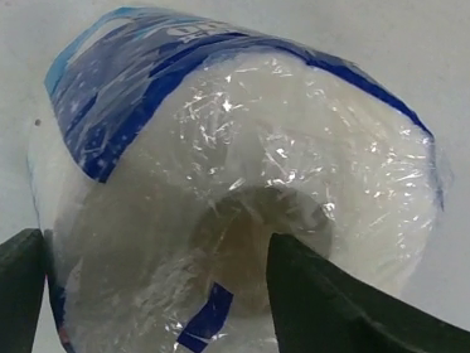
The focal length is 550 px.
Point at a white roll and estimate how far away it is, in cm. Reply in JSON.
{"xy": [274, 149], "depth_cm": 12.6}
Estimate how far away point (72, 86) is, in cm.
16.0
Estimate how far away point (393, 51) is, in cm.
25.7
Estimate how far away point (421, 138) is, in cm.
13.9
